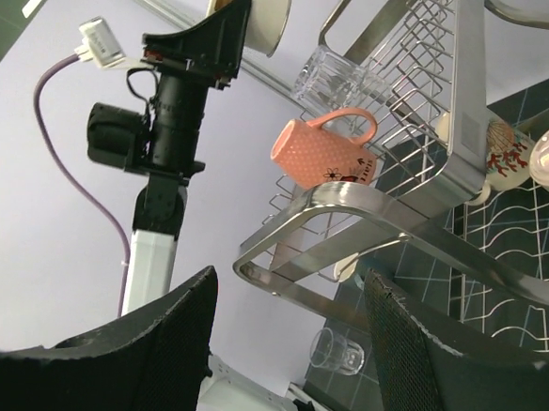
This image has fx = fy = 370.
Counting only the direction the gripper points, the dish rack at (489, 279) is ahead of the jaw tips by 55 mm.
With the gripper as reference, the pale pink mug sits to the right.
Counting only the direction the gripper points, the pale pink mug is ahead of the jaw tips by 183 mm.
